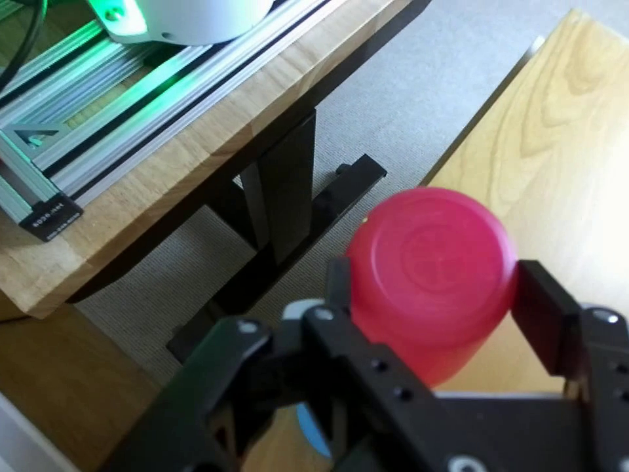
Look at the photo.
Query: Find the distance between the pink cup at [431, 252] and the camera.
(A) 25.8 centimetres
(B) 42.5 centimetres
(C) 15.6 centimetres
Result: C
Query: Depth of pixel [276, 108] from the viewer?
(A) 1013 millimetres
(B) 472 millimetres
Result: B
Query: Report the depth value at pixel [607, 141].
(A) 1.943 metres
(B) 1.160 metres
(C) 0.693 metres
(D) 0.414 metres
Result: D
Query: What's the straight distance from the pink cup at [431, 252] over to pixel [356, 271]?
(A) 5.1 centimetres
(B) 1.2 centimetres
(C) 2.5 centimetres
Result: C
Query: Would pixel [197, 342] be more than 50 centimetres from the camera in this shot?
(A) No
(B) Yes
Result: B
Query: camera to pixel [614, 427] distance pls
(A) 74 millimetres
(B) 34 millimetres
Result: A
